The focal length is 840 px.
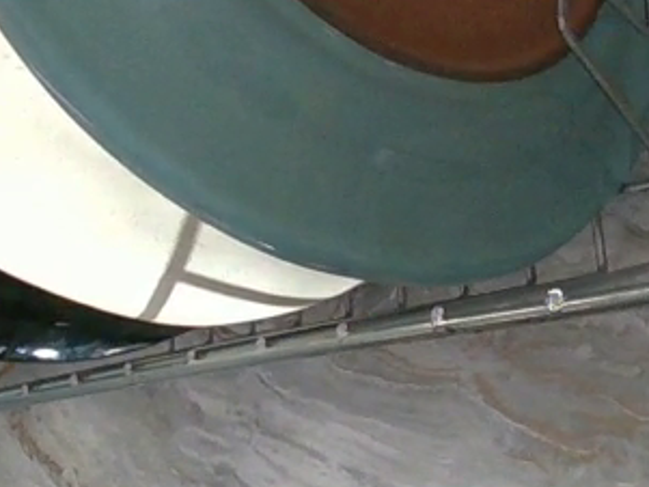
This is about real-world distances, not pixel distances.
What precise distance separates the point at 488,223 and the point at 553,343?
8.8 centimetres

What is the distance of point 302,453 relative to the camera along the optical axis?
339 mm

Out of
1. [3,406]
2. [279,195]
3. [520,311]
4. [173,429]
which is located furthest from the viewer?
[173,429]

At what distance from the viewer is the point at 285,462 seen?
34.4 cm

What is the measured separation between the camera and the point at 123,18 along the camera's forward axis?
0.563 ft

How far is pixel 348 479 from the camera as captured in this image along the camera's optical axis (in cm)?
32.1

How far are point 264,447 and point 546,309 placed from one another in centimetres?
22.2

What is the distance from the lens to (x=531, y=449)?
27.3 centimetres

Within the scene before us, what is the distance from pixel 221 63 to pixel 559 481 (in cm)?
17.4

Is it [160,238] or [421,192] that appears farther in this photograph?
[160,238]

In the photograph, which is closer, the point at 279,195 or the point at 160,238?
the point at 279,195

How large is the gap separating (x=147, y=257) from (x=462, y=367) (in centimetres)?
12.2

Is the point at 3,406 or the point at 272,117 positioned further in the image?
the point at 3,406

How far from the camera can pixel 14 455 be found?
47.8 centimetres

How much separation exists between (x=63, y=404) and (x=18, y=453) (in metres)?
0.046

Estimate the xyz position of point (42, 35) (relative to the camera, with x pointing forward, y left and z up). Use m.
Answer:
(0.168, 0.053, 0.039)

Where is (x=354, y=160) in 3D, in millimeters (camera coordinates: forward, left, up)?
(187, -7, 18)

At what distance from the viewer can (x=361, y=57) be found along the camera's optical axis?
0.608 ft

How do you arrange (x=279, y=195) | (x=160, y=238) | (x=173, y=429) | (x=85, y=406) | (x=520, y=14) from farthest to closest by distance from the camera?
(x=85, y=406)
(x=173, y=429)
(x=160, y=238)
(x=520, y=14)
(x=279, y=195)

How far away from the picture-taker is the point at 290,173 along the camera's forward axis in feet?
0.597

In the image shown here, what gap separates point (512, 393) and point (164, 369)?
0.121 metres

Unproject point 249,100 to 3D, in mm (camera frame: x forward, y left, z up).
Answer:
(178, 15, 29)

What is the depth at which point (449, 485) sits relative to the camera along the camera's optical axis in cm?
29.1
